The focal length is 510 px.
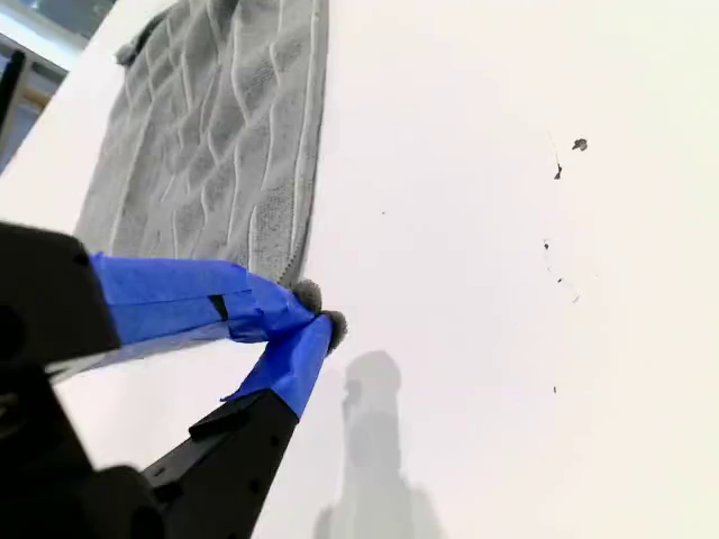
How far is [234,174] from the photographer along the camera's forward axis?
0.846 ft

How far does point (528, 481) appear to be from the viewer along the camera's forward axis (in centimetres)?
11.6

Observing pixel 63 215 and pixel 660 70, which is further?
pixel 63 215

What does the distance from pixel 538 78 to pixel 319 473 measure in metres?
0.137

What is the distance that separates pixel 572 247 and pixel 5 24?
2686 millimetres

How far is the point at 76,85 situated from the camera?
60.2 cm

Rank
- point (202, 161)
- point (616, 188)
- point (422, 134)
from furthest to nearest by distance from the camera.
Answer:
point (202, 161), point (422, 134), point (616, 188)

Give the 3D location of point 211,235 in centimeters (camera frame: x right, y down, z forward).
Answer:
(-7.6, -1.7, 25.6)

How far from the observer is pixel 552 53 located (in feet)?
0.485

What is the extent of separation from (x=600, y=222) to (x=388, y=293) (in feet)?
0.218

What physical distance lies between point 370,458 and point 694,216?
0.103m

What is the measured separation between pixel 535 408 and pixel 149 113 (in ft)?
1.189

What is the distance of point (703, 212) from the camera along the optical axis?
107 millimetres

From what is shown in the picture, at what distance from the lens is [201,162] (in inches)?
11.47

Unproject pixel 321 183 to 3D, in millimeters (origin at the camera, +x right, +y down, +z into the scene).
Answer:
(-17, -35, 208)

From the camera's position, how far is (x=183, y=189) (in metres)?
0.297

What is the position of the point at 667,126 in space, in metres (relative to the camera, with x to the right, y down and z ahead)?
(0.071, -0.033, 0.118)

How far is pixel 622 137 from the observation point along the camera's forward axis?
0.125 meters

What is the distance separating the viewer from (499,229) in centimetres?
14.2

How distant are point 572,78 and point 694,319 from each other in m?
0.074

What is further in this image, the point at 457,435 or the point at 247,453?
the point at 457,435

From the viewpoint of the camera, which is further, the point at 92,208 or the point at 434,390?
the point at 92,208

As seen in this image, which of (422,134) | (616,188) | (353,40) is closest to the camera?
(616,188)
